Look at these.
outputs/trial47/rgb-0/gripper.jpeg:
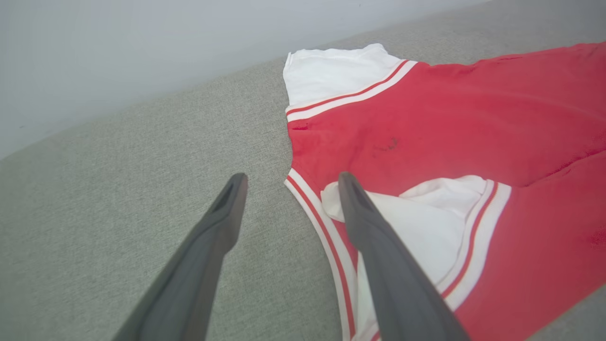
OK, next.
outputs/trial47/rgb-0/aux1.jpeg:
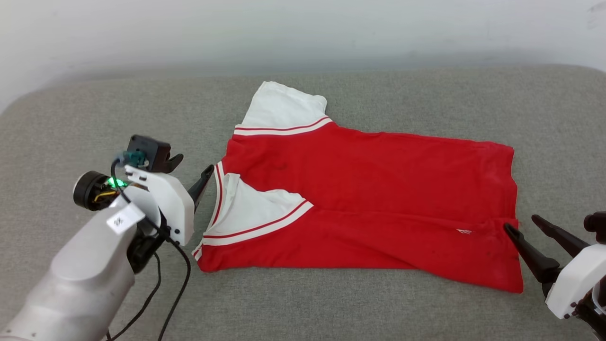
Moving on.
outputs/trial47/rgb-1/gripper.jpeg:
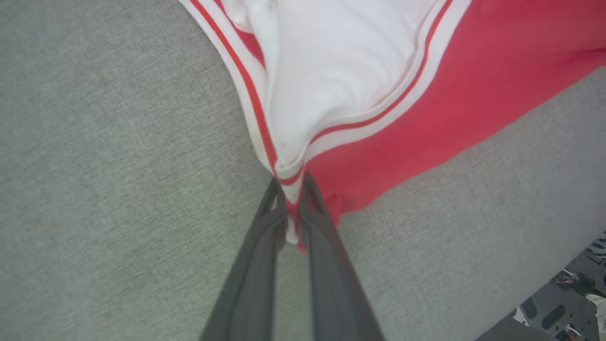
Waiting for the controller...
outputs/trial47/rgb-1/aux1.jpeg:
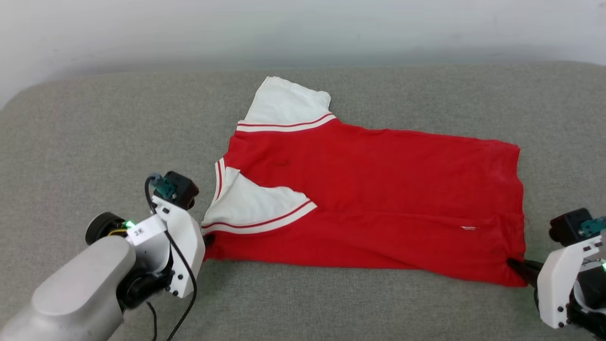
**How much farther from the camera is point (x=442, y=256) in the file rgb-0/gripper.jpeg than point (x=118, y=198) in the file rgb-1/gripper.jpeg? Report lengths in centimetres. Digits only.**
2.7

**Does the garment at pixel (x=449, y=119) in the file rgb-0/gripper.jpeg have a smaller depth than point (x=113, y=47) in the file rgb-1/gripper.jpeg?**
no

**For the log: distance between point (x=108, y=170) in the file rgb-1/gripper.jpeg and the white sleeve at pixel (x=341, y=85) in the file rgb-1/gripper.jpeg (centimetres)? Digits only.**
14.2

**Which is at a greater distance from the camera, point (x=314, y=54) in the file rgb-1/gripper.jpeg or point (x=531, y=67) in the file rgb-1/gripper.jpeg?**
point (x=531, y=67) in the file rgb-1/gripper.jpeg

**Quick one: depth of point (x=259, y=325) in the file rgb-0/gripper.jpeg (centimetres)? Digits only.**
15.3

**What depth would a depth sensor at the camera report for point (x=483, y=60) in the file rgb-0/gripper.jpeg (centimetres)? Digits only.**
28.9

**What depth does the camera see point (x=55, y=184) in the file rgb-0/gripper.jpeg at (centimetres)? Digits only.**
23.0

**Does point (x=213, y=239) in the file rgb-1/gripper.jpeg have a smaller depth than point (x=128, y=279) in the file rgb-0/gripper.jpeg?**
yes

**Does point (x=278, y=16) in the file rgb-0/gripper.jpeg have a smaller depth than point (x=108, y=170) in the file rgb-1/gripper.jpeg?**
no

